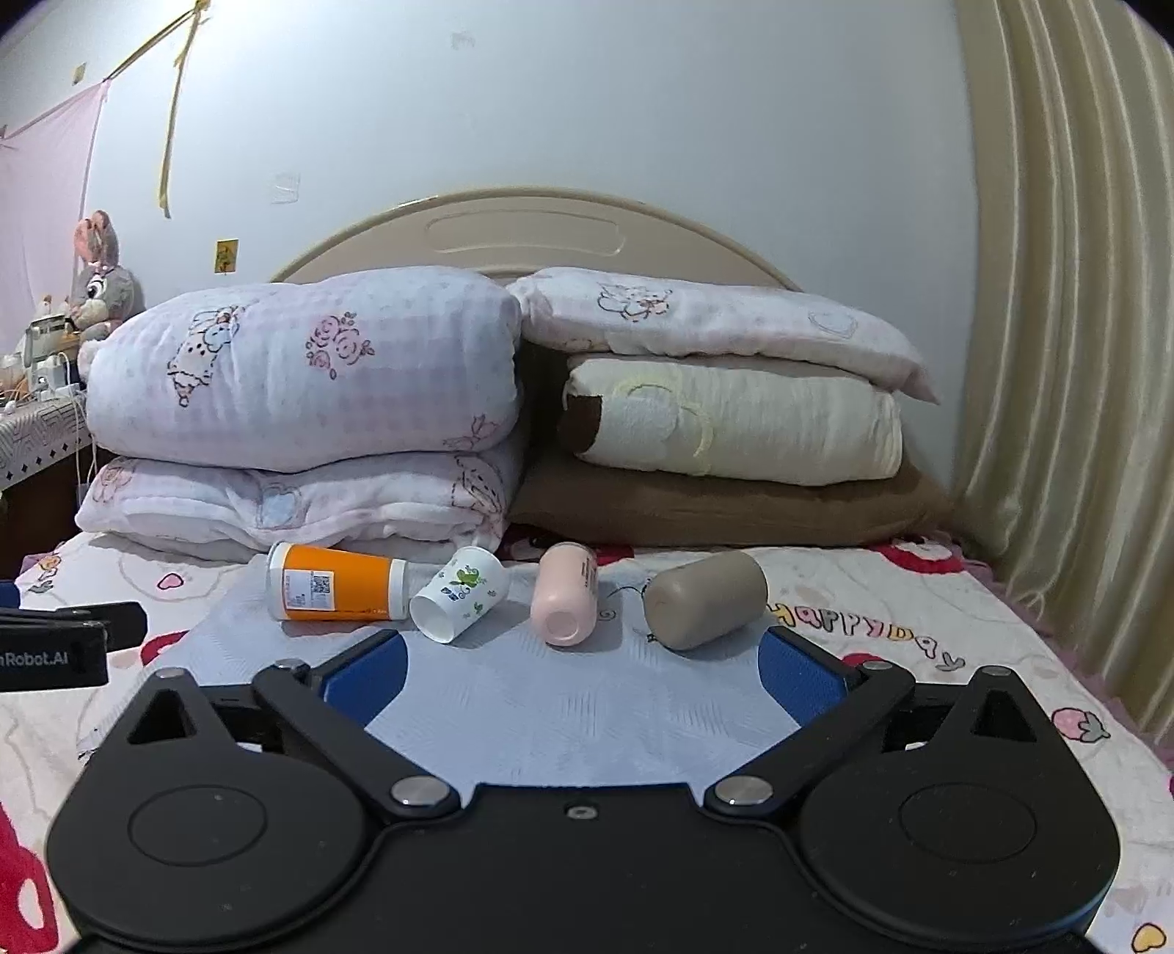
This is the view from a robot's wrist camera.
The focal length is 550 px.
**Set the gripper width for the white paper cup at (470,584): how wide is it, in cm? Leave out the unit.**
5.7

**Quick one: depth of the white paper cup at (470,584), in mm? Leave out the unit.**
497

